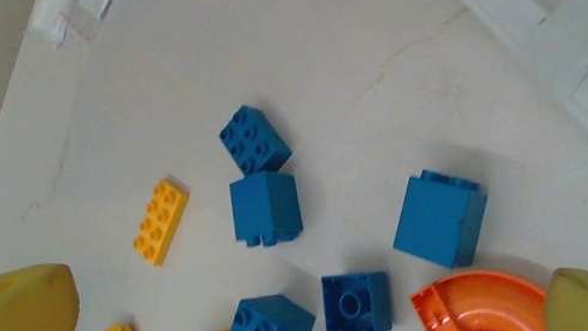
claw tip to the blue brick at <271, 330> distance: 0.191 m
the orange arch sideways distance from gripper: 0.079 m to the right
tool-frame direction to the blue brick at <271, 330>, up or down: down
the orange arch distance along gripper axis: 0.097 m
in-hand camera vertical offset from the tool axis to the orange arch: 0.113 m down
